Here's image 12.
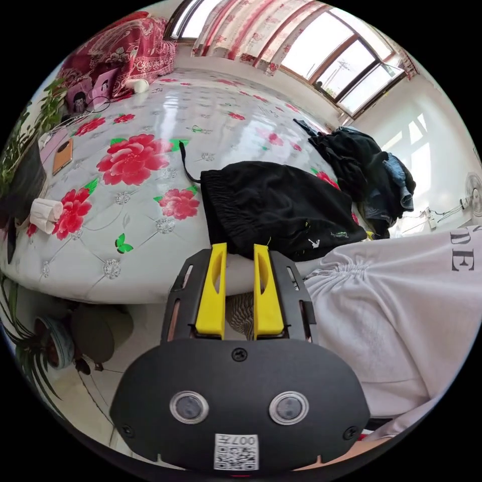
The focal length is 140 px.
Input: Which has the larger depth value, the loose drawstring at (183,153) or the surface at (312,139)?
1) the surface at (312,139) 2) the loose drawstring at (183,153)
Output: 1) the surface at (312,139)
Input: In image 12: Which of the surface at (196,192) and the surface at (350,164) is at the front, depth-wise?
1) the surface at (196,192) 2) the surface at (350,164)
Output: 1) the surface at (196,192)
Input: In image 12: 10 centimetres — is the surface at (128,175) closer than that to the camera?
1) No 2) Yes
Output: 1) No
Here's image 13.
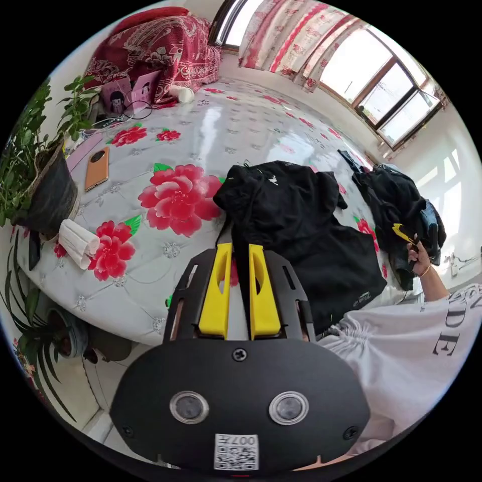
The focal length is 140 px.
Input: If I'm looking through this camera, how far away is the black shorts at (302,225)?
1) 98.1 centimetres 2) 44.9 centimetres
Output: 2) 44.9 centimetres
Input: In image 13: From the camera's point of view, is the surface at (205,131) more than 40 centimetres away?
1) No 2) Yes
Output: 2) Yes
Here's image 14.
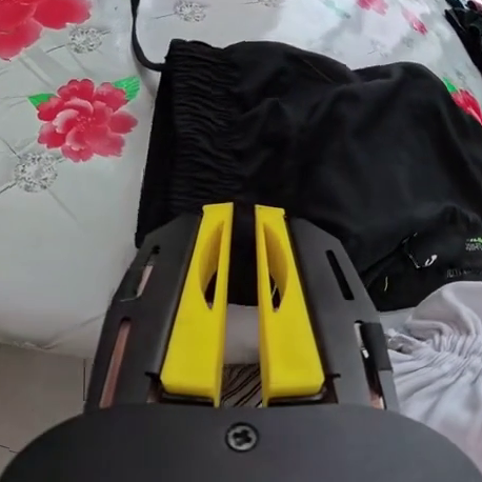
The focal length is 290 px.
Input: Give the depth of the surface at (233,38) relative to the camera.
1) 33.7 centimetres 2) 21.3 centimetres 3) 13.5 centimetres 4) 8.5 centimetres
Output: 1) 33.7 centimetres
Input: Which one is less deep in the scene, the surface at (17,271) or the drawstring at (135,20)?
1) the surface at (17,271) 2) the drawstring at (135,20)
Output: 1) the surface at (17,271)
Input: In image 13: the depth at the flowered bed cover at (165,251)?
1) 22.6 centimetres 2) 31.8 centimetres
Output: 2) 31.8 centimetres
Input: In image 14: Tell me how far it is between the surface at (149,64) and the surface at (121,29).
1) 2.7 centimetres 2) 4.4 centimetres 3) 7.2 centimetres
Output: 3) 7.2 centimetres
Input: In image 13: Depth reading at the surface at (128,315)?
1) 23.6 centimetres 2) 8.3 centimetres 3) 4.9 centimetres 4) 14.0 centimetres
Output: 1) 23.6 centimetres
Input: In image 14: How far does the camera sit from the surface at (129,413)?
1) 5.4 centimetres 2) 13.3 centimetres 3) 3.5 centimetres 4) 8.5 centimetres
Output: 1) 5.4 centimetres
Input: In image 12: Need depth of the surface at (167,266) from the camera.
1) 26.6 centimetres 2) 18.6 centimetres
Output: 1) 26.6 centimetres
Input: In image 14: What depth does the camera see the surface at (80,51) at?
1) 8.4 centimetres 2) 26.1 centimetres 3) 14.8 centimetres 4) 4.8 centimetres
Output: 2) 26.1 centimetres
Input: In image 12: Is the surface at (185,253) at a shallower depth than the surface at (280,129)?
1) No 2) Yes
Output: 2) Yes
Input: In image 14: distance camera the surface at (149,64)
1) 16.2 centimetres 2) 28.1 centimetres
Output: 2) 28.1 centimetres
